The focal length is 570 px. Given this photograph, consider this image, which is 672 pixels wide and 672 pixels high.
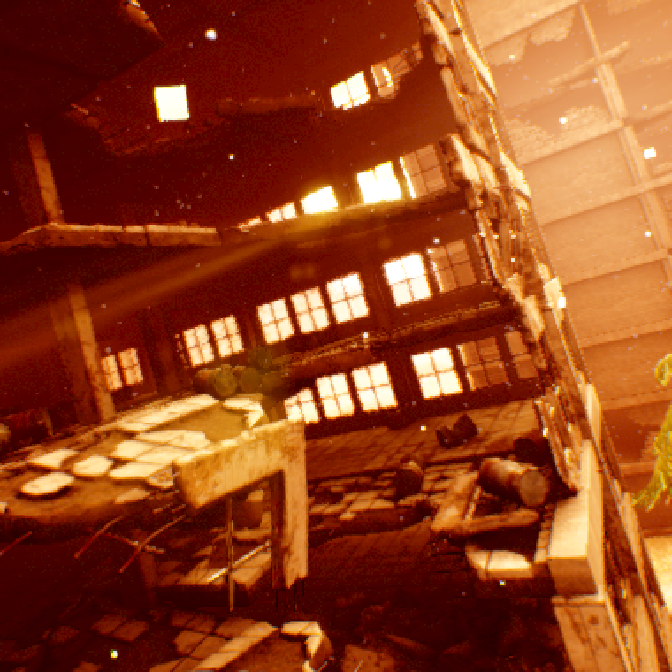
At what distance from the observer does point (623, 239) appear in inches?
1076

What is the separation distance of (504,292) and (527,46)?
2659 cm

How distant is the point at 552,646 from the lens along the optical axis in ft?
34.3

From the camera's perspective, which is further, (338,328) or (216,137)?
(338,328)

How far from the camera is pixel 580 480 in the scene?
9622 millimetres

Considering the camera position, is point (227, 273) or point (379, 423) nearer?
point (227, 273)

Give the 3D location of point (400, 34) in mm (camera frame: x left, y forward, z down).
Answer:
(-1916, 16687, -9181)

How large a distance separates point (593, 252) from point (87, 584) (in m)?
25.5

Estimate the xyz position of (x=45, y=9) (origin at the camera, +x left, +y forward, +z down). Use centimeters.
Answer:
(390, 695, -437)

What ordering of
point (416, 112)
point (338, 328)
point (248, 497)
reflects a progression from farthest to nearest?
point (338, 328), point (416, 112), point (248, 497)

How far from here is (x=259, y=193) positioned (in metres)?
19.2

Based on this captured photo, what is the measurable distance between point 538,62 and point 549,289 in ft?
82.6

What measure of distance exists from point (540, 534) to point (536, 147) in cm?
2414

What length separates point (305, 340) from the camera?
16.9 meters

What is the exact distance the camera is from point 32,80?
8550 millimetres

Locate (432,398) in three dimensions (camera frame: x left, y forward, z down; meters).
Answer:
(-2.90, 18.04, 1.86)

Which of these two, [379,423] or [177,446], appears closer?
[177,446]

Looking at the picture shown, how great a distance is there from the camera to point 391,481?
42.3ft

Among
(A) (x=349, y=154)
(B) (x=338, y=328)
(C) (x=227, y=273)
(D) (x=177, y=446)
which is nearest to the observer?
(D) (x=177, y=446)

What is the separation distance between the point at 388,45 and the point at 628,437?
25.1 meters

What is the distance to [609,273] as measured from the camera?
27769 mm

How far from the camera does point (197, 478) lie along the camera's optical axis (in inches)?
196

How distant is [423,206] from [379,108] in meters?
5.04
